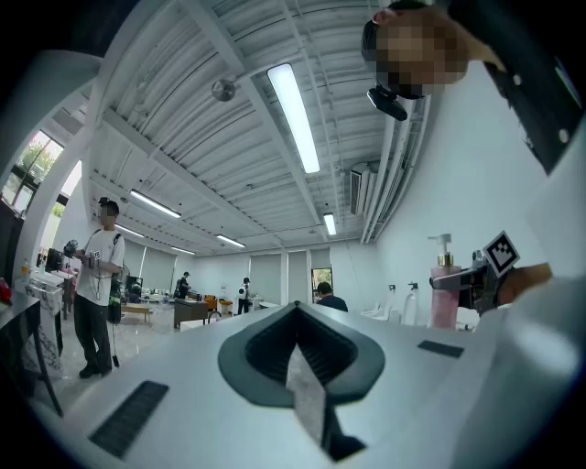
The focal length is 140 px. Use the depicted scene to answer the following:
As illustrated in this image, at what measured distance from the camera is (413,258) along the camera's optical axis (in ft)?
6.338

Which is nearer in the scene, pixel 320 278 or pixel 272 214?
pixel 272 214

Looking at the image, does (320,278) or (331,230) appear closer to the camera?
(331,230)

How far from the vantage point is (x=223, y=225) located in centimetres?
382.2

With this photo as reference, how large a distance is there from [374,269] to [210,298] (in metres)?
6.551

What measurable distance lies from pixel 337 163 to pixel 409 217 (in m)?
1.549

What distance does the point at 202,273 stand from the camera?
221.08 inches

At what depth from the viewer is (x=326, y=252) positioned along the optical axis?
4.826 m

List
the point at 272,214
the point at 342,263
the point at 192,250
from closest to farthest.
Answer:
the point at 272,214, the point at 342,263, the point at 192,250

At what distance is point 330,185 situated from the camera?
2.366m

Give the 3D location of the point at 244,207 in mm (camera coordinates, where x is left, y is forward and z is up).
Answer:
(1118, 3011, 640)

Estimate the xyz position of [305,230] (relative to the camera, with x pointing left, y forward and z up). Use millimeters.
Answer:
(-377, 4238, 160)

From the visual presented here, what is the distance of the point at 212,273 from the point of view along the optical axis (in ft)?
18.073

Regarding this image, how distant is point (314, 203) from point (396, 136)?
1874mm

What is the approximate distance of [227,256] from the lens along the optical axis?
18.468 feet

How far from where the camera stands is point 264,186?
2370mm

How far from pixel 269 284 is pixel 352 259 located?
119.88 inches

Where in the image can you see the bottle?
(444, 296)
